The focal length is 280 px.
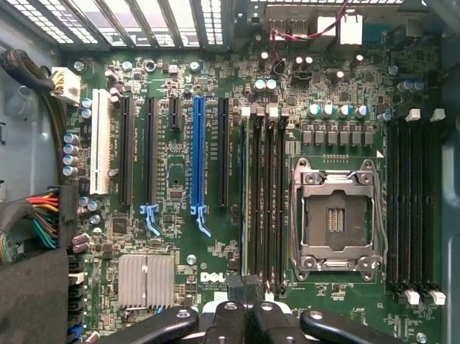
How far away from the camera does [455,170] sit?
233 millimetres

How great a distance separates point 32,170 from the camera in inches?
8.40

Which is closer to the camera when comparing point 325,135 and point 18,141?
point 18,141

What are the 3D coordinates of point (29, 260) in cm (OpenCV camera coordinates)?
(-12.6, 5.5, 17.7)

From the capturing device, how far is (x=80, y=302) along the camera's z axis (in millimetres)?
235

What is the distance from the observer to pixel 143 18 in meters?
0.195

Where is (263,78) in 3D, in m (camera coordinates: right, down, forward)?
(0.029, -0.084, 0.244)

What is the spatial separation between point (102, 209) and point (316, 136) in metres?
0.192

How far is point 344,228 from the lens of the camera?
23.8 centimetres

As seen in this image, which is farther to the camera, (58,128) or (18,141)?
(58,128)

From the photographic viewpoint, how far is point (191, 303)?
0.239 meters

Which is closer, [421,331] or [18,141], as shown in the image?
[18,141]

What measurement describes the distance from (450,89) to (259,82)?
0.521 ft

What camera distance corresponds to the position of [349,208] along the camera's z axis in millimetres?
238

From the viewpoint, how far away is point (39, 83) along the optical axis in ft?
0.631

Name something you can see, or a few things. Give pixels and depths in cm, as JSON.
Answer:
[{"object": "CPU socket", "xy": [333, 218], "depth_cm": 23.8}]

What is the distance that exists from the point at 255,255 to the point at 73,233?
0.504ft

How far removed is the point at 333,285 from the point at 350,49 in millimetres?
195
